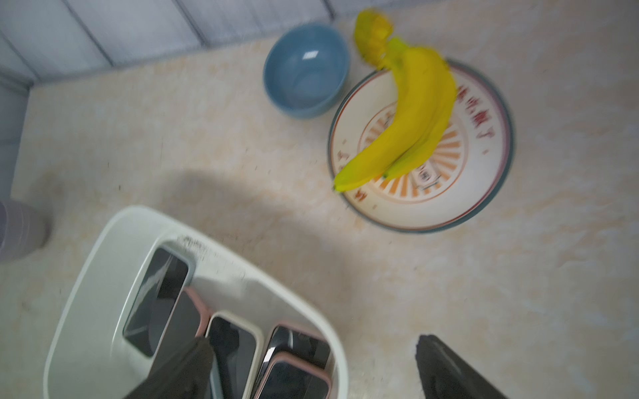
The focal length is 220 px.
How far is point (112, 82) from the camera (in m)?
0.449
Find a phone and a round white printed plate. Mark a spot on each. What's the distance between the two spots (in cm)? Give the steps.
Phone: pixel (294, 380), depth ≈ 24.9 cm
Round white printed plate: pixel (433, 198), depth ≈ 26.0 cm
Difference in the image plane ≈ 24.8 cm
Depth difference = 26.0 − 24.9 = 1.1 cm
Total distance = √(difference in the image plane² + depth difference²) = √(24.8² + 1.1²) = 24.8 cm
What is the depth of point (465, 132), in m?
0.260
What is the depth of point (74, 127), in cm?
46.2
